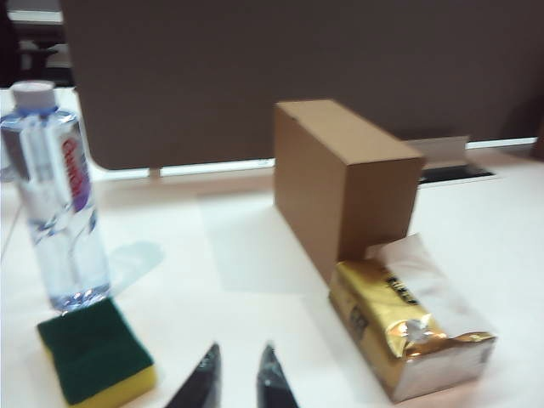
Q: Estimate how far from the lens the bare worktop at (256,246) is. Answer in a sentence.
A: The bare worktop at (256,246) appears at a camera distance of 54.1 cm.
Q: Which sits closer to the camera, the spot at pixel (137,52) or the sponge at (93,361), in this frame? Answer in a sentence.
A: Between the spot at pixel (137,52) and the sponge at (93,361), the lens is nearest to the sponge at (93,361).
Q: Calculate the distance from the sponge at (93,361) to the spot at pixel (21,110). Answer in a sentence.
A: Measured point to point, the sponge at (93,361) and the spot at pixel (21,110) are 21.7 cm apart.
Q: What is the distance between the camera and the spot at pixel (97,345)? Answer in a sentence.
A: The spot at pixel (97,345) sits 34.6 cm from the camera.
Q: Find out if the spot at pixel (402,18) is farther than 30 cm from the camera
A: Yes.
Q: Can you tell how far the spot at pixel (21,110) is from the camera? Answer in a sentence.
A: Measured from the camera, the spot at pixel (21,110) is 31.4 cm away.
